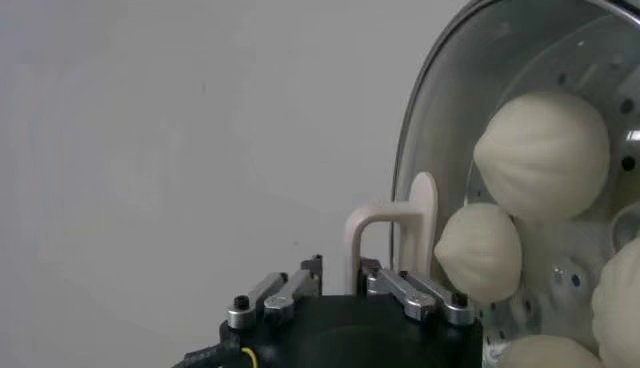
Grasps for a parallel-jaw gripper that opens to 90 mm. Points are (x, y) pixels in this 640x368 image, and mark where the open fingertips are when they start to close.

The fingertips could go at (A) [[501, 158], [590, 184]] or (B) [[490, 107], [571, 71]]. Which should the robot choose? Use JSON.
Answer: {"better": "A", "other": "slips"}

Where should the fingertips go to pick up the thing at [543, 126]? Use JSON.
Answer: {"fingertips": [[512, 223], [532, 85]]}

